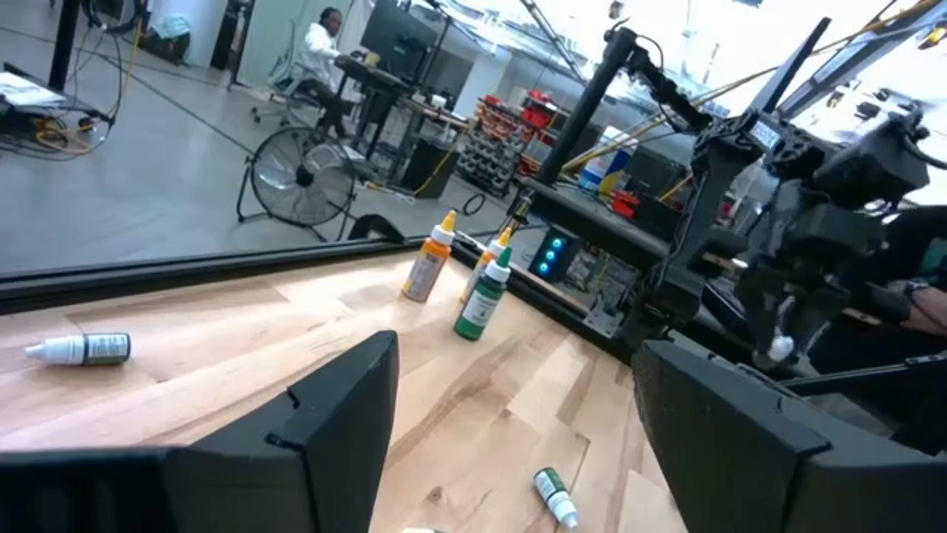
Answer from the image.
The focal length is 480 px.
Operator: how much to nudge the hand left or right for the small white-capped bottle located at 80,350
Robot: Left 0.260 m
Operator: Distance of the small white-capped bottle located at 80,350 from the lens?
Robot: ~0.297 m
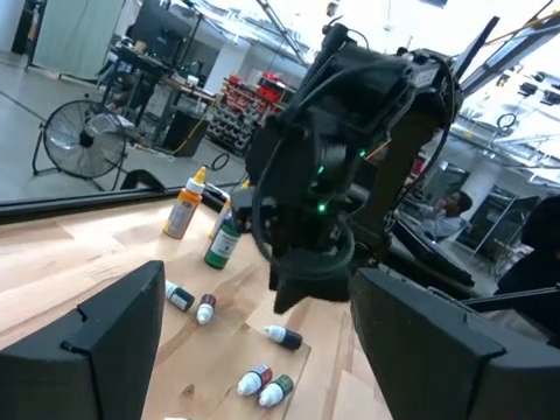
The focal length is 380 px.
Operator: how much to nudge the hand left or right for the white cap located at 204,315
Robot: Left 0.037 m
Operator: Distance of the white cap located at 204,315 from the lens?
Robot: ~0.428 m
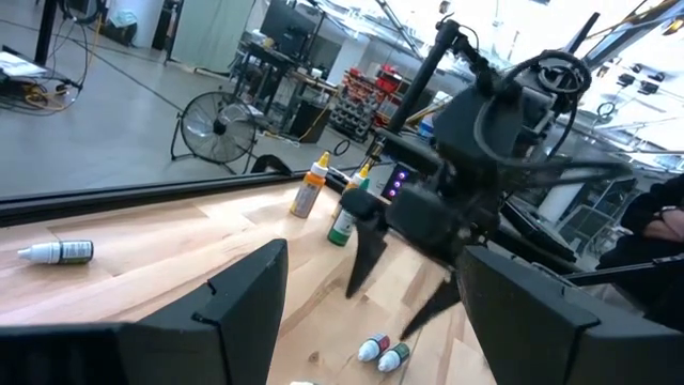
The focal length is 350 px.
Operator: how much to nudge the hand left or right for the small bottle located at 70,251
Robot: Left 0.253 m
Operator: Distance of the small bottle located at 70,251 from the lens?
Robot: ~0.302 m
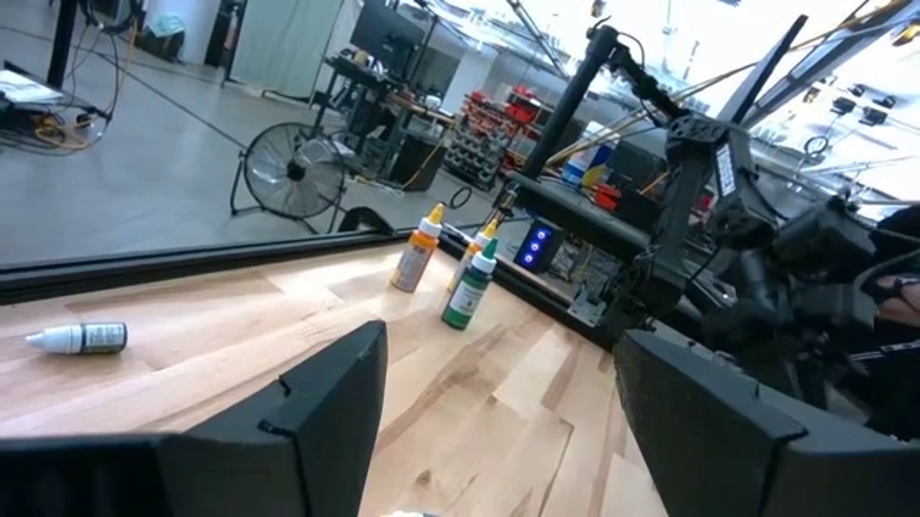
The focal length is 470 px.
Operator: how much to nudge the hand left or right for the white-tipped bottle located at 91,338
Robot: Left 0.251 m
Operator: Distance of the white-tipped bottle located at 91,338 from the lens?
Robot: ~0.297 m
